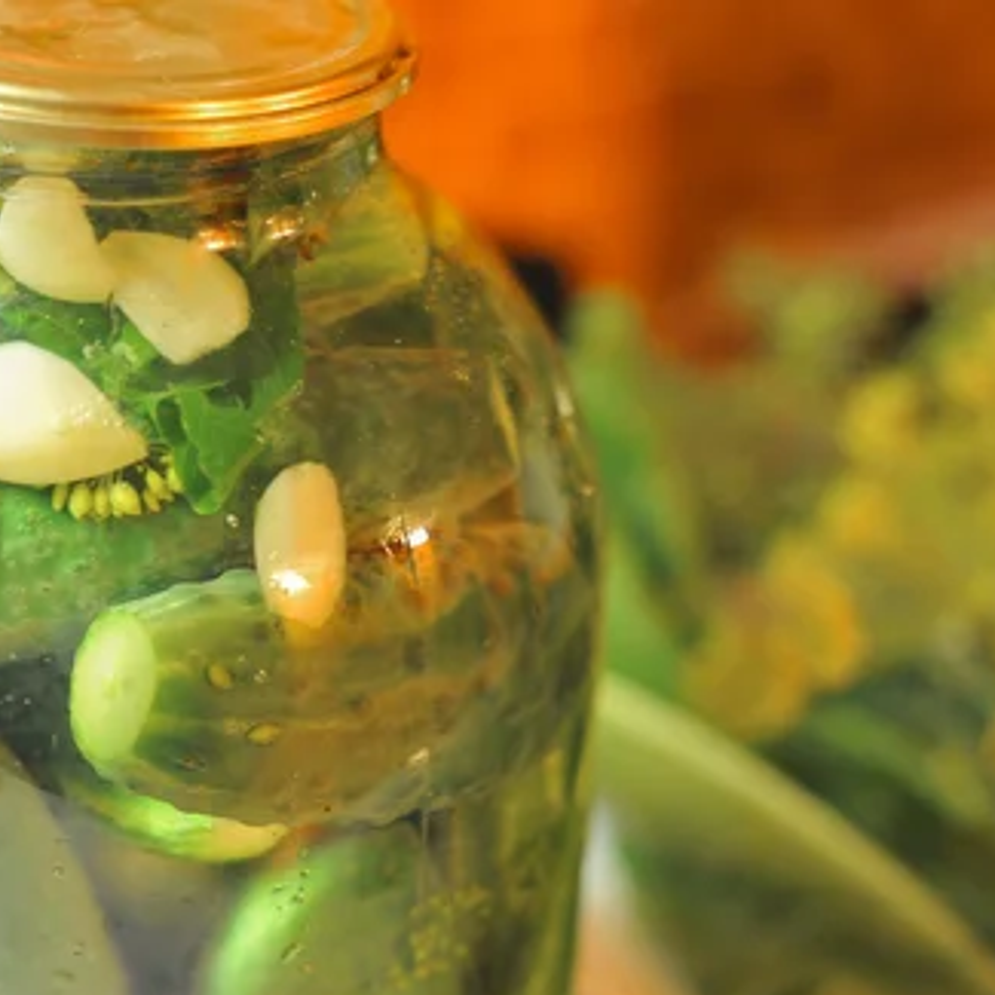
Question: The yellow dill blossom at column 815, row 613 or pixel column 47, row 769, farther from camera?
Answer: the yellow dill blossom at column 815, row 613

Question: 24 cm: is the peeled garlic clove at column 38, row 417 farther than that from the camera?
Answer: yes

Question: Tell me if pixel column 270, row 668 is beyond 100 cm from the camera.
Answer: no

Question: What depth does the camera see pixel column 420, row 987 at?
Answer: 49.3 cm

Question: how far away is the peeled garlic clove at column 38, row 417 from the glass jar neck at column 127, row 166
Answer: 3.9 cm

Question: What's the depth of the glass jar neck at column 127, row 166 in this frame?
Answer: 45.2 cm

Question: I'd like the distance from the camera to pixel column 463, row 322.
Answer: 49.8 cm

